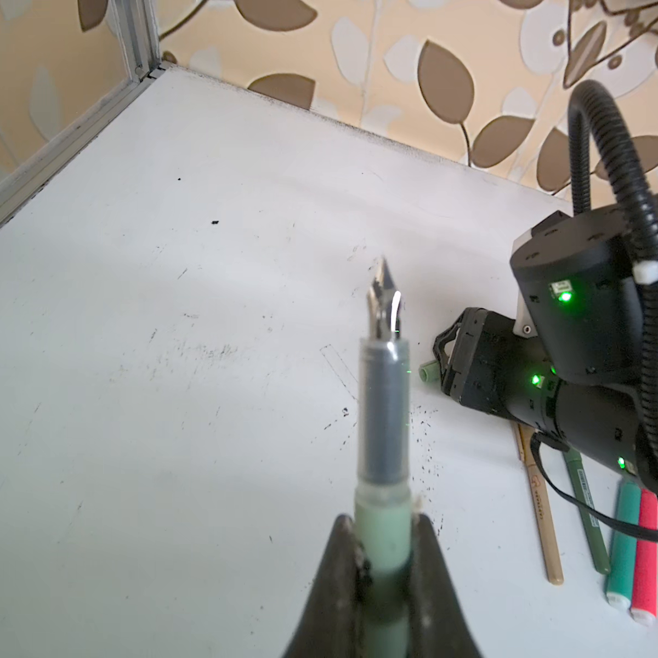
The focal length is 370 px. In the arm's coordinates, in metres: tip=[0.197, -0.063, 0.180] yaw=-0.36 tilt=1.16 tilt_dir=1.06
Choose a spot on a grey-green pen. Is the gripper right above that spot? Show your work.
Grey-green pen: at (382, 410)
Spot straight below the gripper: (294, 593)
Gap right in the picture ~ -0.013 m (as if seen from straight overhead; perspective puts the point's pixel right of the landing spot)
Gap up in the picture ~ 0.013 m
Picture right, in the arm's axes = (cos(yaw), sin(yaw)) = (cos(-0.36), sin(-0.36)) = (0.936, -0.352)
Picture up, in the arm's axes = (-sin(yaw), cos(yaw)) = (0.352, 0.936)
Move = gap right * picture right + gap up * picture up = -0.013 * (0.936, -0.352) + 0.013 * (0.352, 0.936) = (-0.008, 0.017) m
Target = tip + move = (0.197, -0.063) + (-0.008, 0.017) = (0.189, -0.046) m
Distance to move = sqrt((-0.008)**2 + 0.017**2) = 0.019 m
Lined up (within 0.02 m)? 0.019 < 0.02, so yes
